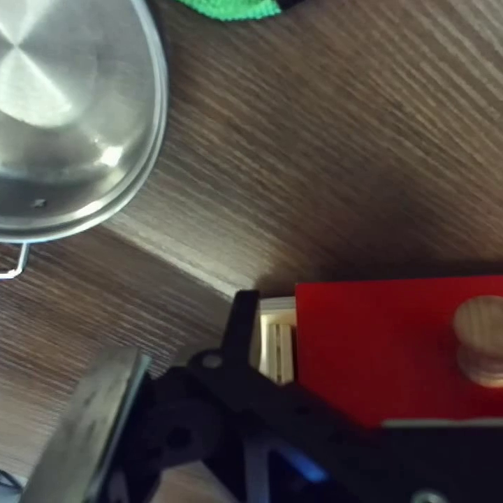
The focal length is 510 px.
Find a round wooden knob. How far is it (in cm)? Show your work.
Pixel: (496, 325)
Endpoints: (496, 296), (496, 386)
Size in pixels = 386 - 296 = 90 px
True size ≈ 2.5 cm
Distance = focal length * true size / size in pixels = 510 * 2.5 / 90 = 14.2 cm
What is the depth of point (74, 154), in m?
0.173
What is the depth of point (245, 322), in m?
0.134
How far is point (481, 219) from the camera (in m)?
0.196
